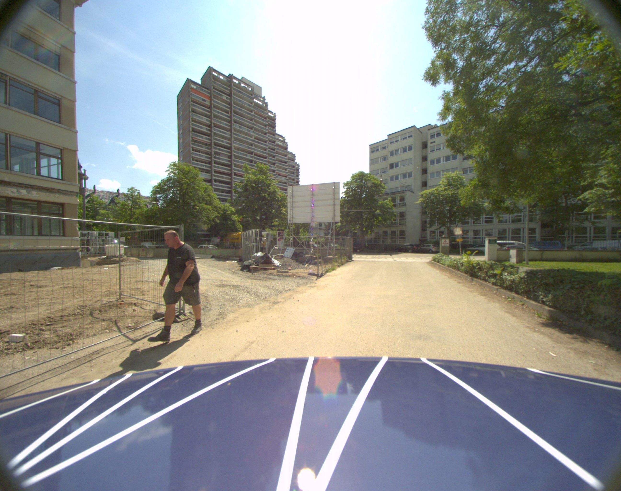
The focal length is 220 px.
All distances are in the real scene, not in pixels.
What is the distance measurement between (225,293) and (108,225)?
116 feet

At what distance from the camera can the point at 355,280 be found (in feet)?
31.7

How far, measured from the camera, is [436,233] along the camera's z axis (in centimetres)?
4541

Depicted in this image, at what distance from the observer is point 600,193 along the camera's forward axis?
677 inches

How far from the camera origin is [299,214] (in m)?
20.4

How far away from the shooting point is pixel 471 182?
8485 millimetres

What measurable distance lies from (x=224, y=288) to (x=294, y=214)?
42.6 feet

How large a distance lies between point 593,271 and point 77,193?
32.8 metres

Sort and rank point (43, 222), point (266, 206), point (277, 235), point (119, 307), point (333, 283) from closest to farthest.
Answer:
point (119, 307) → point (333, 283) → point (43, 222) → point (266, 206) → point (277, 235)

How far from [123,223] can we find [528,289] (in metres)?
43.7

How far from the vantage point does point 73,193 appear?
17.1 m

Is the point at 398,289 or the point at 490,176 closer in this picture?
the point at 490,176

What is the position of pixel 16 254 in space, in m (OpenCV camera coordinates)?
(-19.57, 0.41, 14.43)

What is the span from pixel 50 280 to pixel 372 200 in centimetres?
3424

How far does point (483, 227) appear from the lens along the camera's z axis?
4132 centimetres

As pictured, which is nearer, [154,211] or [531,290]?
[531,290]

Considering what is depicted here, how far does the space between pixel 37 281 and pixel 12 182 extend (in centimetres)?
1024

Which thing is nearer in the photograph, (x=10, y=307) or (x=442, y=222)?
(x=10, y=307)

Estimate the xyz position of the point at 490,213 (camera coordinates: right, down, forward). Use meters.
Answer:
(8.01, -1.54, 9.77)

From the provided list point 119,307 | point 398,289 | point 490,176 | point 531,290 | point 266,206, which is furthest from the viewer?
point 266,206

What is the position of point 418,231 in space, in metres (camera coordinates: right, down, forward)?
(22.92, -3.52, 46.77)

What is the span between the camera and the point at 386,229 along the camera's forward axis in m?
45.9

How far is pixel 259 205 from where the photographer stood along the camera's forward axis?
24.1m
